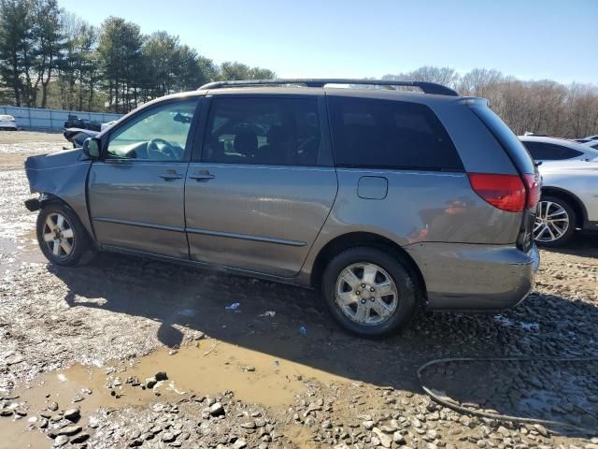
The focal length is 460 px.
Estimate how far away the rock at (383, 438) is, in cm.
255.5
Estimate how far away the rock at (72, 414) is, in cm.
262.9
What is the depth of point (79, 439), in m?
2.455
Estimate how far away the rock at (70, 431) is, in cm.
250.8
